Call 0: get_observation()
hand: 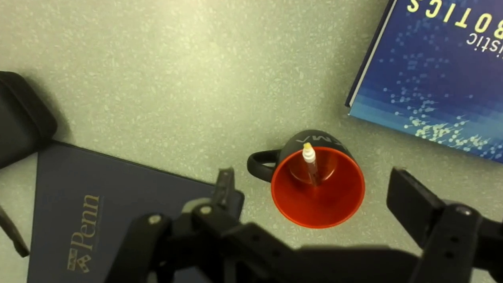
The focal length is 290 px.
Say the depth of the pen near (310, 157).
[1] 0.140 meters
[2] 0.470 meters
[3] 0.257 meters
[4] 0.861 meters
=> [3]
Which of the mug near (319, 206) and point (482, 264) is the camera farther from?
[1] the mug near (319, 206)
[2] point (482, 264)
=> [1]
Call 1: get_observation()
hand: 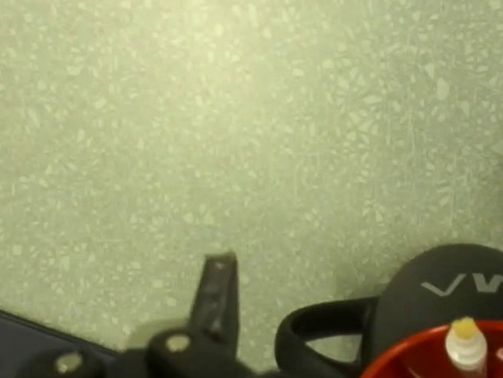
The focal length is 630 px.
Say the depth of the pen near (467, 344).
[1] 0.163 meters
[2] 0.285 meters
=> [1]
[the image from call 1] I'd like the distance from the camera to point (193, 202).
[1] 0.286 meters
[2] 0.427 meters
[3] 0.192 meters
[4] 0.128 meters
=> [1]
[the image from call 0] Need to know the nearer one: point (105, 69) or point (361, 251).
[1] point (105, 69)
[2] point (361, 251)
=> [2]
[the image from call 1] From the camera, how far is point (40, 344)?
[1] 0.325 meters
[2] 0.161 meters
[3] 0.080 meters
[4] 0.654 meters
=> [1]
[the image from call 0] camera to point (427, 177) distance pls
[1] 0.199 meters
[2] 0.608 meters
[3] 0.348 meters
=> [3]
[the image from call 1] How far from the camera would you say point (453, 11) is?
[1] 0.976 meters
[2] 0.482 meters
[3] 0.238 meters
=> [3]
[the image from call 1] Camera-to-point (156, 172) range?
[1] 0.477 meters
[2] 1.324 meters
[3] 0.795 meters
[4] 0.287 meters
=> [4]
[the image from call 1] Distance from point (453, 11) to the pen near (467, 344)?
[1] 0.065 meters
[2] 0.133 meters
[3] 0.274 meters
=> [2]
